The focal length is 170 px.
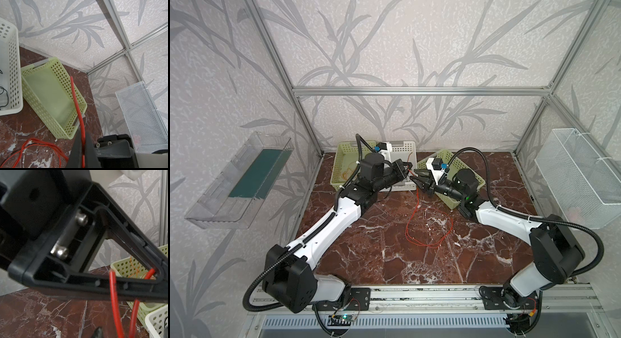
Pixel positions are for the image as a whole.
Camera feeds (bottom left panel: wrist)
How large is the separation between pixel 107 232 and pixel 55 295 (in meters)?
0.050

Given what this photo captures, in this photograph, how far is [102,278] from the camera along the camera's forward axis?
3.69 inches

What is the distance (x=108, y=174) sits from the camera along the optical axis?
0.462ft

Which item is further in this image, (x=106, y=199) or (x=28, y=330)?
(x=28, y=330)

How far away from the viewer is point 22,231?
4.01 inches

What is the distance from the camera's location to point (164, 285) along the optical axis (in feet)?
0.303

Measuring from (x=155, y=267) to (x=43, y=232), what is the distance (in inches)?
2.58

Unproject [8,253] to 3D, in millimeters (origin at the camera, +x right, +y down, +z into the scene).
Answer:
(-36, -1, 101)

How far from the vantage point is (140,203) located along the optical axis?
679 mm

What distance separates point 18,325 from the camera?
536 millimetres

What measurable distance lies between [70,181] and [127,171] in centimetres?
6.6

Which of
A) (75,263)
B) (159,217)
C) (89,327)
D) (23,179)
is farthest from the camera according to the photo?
(159,217)

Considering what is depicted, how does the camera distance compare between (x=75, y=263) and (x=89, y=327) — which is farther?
(x=89, y=327)

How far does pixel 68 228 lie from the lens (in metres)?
0.100

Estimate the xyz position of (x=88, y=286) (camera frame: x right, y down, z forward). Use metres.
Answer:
(0.003, 0.015, 0.094)

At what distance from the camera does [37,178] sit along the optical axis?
0.086m

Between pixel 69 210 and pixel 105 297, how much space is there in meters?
0.049

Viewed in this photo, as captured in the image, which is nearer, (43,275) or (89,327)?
(43,275)

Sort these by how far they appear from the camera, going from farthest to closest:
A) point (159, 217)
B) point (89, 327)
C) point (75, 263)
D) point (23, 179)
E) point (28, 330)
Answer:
point (159, 217) → point (28, 330) → point (89, 327) → point (75, 263) → point (23, 179)

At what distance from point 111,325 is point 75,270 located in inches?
15.74

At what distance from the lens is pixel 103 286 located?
9.4 centimetres

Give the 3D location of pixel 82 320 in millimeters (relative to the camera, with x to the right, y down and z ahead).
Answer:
(3, 162, 496)
